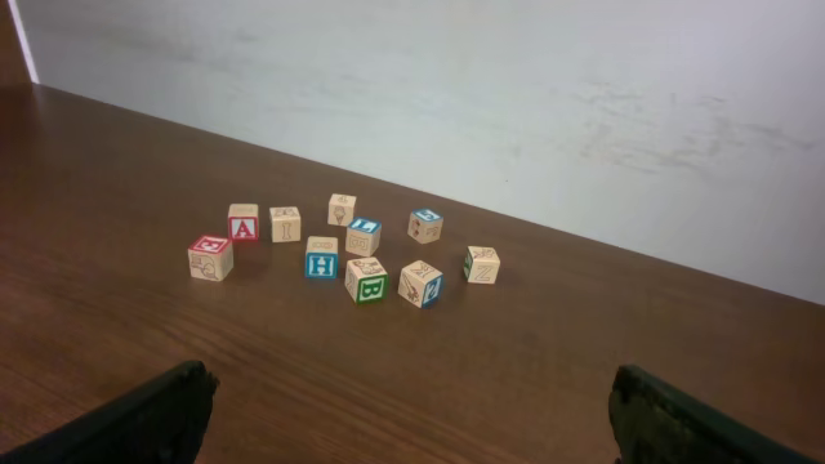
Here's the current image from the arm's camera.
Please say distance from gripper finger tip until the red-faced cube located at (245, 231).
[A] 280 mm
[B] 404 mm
B
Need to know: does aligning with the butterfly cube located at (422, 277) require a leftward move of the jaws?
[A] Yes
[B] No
B
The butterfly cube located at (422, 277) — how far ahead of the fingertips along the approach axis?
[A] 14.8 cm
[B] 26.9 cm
B
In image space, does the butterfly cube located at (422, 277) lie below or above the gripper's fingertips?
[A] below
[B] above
B
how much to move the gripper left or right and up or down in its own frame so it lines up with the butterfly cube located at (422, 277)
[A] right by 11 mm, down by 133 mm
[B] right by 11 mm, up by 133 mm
A
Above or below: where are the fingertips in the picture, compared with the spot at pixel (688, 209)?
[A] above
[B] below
B
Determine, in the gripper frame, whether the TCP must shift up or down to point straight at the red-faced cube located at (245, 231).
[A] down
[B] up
A
